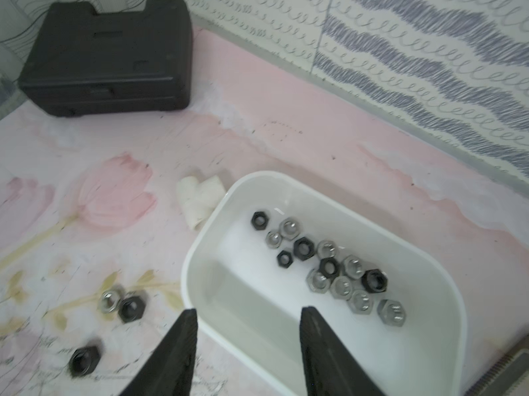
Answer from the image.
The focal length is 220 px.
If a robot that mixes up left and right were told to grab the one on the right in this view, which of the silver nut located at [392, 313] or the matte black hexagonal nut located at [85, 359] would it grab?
The matte black hexagonal nut

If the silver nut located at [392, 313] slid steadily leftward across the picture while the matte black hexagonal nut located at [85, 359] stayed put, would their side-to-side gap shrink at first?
Yes

